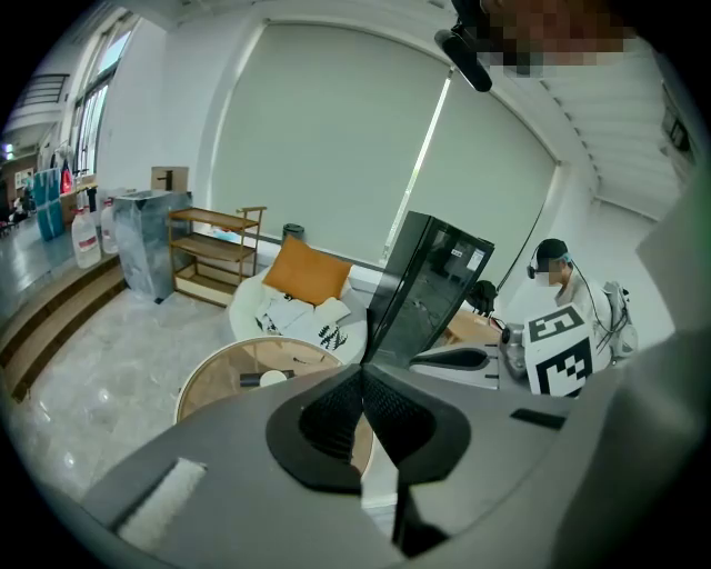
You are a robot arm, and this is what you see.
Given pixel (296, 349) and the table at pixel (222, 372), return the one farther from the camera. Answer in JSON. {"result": "pixel (296, 349)"}
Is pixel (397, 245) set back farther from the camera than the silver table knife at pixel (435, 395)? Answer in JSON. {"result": null}
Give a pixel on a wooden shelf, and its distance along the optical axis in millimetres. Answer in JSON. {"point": [217, 250], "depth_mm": 962}
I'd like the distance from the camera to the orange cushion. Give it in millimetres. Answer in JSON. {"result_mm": 1085}
